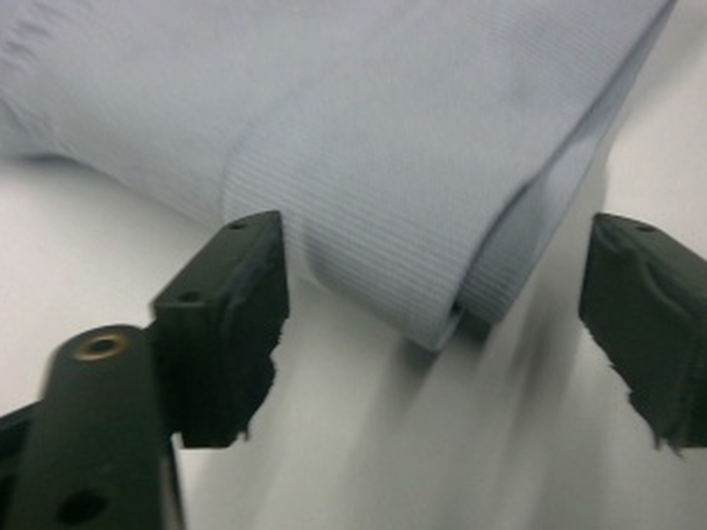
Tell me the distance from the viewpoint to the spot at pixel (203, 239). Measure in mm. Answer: 174 millimeters
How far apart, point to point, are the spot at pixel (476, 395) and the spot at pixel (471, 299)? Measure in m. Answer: 0.03 meters
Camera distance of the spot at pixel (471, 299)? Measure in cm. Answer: 10 centimeters
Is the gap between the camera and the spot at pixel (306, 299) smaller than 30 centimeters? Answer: yes
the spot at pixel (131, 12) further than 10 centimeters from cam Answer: yes
